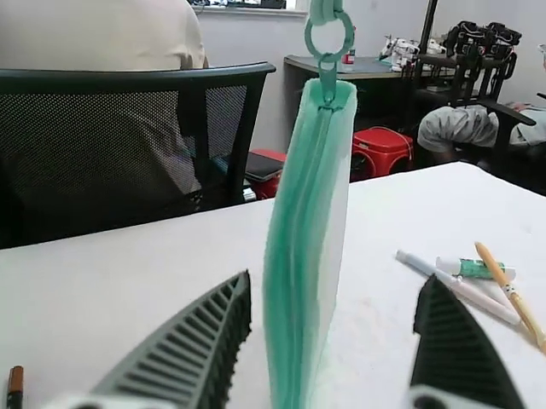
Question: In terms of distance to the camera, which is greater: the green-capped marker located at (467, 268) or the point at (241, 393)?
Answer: the green-capped marker located at (467, 268)

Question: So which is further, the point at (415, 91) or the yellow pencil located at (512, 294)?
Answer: the point at (415, 91)

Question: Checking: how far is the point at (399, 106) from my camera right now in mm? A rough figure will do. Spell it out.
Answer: two thousand one hundred seventy-three millimetres

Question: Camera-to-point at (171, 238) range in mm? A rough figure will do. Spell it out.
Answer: four hundred eighty-nine millimetres

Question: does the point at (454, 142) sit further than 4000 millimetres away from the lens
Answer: nope

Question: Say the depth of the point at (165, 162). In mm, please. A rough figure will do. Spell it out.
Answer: six hundred ninety-five millimetres

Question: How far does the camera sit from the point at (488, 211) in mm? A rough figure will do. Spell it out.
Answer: five hundred seventy-eight millimetres

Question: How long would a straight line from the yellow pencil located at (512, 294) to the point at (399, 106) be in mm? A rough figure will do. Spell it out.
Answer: one thousand nine hundred fifty-four millimetres

